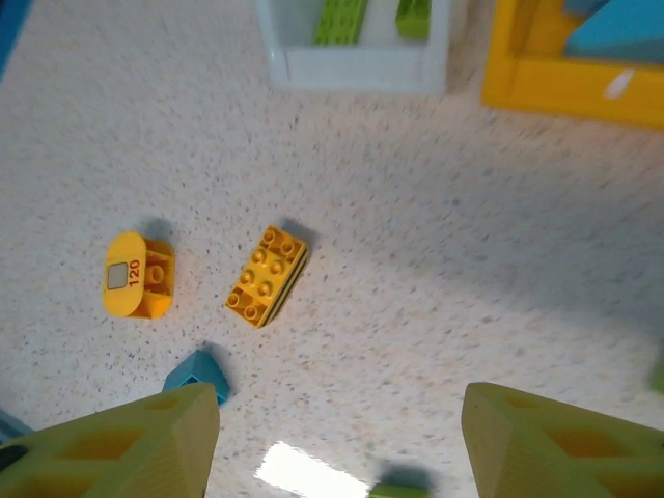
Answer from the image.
**Question:** check: width of the orange-yellow brick < 0.02 m? Return a boolean.
**Answer:** false

**Question:** What is the longest dimension of the orange-yellow brick?
**Answer:** 0.062 m

**Question:** Depth estimate for the orange-yellow brick, please.
**Answer:** 0.267 m

